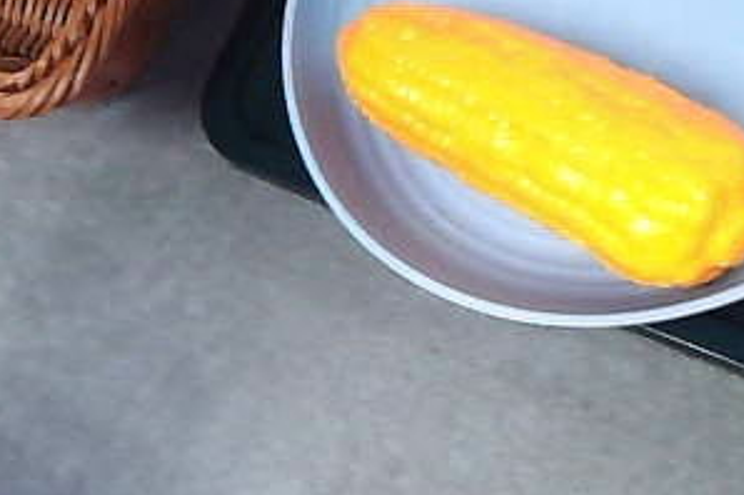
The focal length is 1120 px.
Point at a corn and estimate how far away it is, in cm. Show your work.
Position in the image: (585, 143)
Edges: (513, 206), (593, 53)
Apparent span = √((593 − 513)² + (206 − 53)²) = 173 px
True span ≈ 4.5 cm
Depth = focal length × true span / apparent span = 1120 × 4.5 / 173 = 29.1 cm
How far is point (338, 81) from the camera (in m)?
0.352
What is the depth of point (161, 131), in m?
0.402
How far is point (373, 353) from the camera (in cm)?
34.8
